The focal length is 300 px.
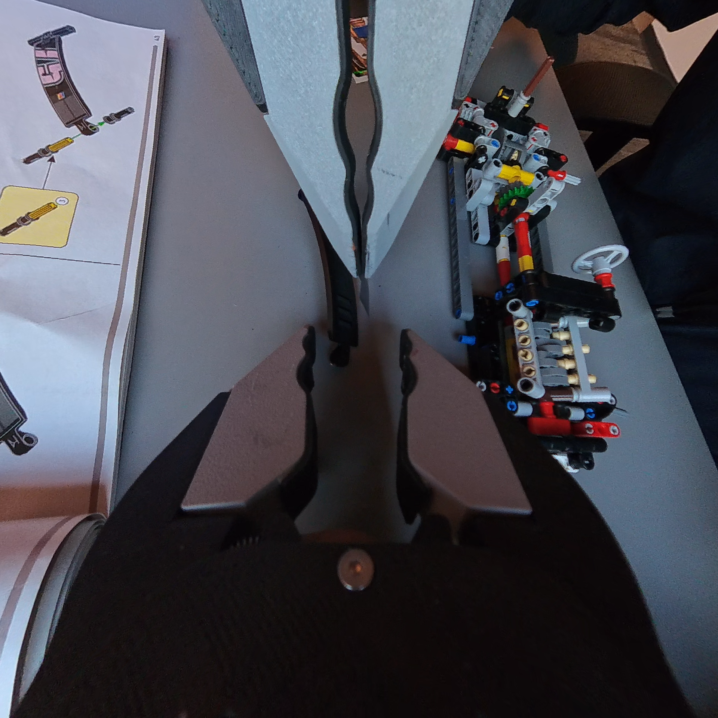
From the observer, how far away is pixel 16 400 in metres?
0.112

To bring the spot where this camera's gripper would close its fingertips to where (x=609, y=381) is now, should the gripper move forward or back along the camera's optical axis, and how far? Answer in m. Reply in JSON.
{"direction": "forward", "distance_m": 0.050}

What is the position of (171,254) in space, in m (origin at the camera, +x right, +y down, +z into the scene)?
(-0.091, -0.051, 0.146)

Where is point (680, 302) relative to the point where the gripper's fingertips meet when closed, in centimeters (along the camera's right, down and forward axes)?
(22.8, -2.5, 6.1)

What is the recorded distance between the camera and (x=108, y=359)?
0.121 meters

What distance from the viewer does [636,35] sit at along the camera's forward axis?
2.071 metres

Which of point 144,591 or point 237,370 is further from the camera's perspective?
point 237,370

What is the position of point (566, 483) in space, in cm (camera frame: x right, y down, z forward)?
(4.6, 2.8, 6.7)

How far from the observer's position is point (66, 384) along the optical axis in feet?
0.383

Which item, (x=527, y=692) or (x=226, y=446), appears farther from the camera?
(x=226, y=446)

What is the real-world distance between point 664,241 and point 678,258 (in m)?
0.016

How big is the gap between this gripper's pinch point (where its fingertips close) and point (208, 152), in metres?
0.131

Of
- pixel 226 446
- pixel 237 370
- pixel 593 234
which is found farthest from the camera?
pixel 593 234

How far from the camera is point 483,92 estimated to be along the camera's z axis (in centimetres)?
25.3

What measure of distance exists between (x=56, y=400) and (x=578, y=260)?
24.5 cm

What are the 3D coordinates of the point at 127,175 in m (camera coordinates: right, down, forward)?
(-0.112, -0.089, 0.147)

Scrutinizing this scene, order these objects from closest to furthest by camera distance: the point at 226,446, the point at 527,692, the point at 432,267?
the point at 527,692, the point at 226,446, the point at 432,267

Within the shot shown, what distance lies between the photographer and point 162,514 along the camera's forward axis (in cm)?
6.1

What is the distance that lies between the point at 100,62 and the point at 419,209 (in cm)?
18.9

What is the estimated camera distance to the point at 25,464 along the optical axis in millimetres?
108

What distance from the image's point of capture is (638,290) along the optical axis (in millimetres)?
237

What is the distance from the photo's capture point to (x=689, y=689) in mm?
157

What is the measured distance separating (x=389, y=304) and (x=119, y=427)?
5.42 inches

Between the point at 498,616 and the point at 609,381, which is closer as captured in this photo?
the point at 498,616

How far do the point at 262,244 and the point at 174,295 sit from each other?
51 millimetres

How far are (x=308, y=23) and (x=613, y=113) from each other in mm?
450

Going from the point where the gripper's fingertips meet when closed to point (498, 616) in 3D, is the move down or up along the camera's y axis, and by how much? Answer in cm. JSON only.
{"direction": "down", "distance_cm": 5.3}
